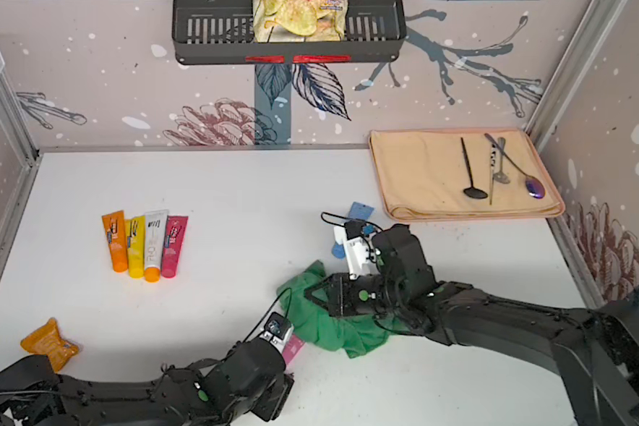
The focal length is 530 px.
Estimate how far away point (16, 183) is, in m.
1.240
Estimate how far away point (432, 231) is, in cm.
108.1
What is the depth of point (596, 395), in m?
0.458
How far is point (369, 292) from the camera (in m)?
0.790
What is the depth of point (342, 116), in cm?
124.4
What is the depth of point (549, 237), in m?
1.088
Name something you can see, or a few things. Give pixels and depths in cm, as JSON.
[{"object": "beige cloth mat", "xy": [426, 173], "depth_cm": 117.8}, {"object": "black ladle", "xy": [471, 192], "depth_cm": 115.1}, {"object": "orange toothpaste tube", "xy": [115, 223], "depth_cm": 108.7}, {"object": "purple spoon", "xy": [535, 189], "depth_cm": 113.9}]
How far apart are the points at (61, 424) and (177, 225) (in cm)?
64.6
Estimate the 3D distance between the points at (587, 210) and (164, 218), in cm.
87.3
